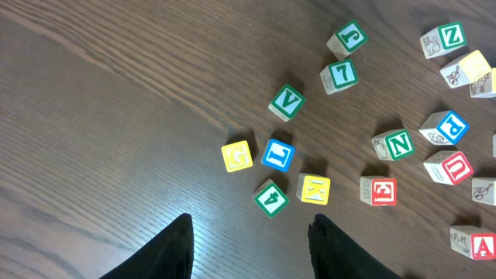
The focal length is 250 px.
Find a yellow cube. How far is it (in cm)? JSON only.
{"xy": [236, 155], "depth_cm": 28.3}
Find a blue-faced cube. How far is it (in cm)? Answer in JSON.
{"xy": [445, 127], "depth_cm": 29.0}
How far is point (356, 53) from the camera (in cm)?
32.2
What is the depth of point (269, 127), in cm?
31.6
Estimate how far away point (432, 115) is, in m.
0.32
